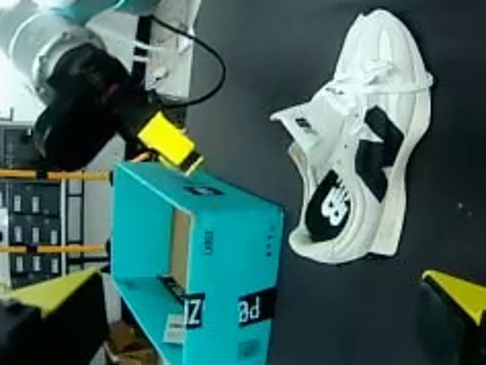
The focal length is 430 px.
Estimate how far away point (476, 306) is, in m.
0.078
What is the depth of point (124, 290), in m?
0.863
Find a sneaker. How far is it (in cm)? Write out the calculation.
Pixel: (361, 126)
Edges: (315, 258), (378, 12)
Size in the image = √((378 − 315)² + (258 − 12)²) = 254 px
Actual size ≈ 27.7 cm
Depth = focal length × actual size / size in the image = 430 × 27.7 / 254 = 46.9 cm
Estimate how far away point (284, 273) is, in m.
0.647
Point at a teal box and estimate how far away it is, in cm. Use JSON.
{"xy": [197, 240], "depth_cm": 57.1}
